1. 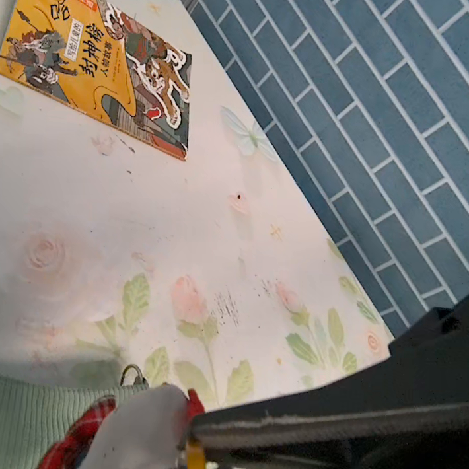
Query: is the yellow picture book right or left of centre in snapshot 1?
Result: left
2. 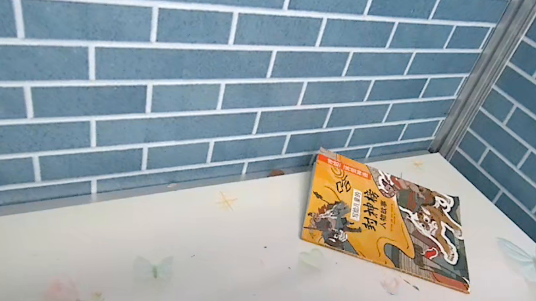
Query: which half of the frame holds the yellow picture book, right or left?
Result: right
